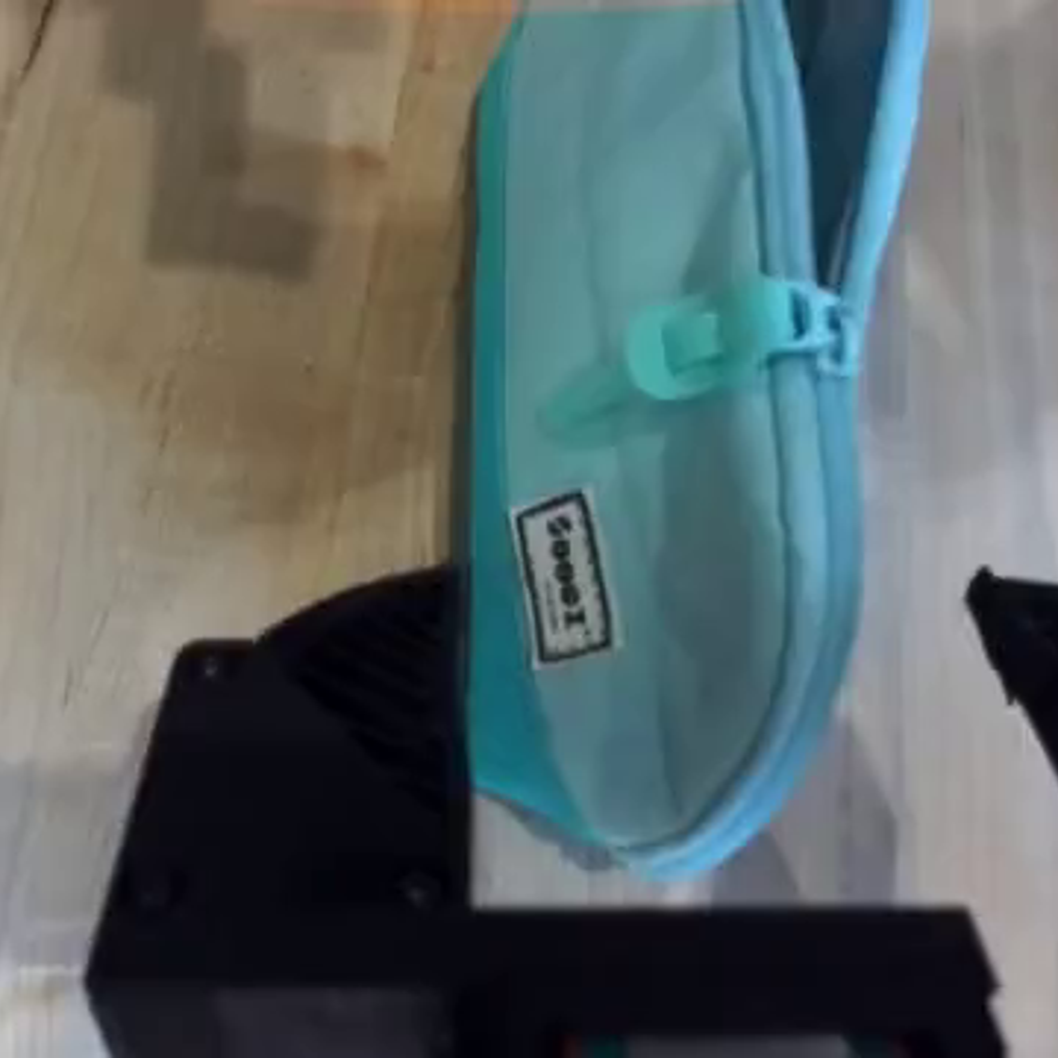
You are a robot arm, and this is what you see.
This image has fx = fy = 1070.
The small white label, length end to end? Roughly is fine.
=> 32 mm
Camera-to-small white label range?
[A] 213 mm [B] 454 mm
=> A
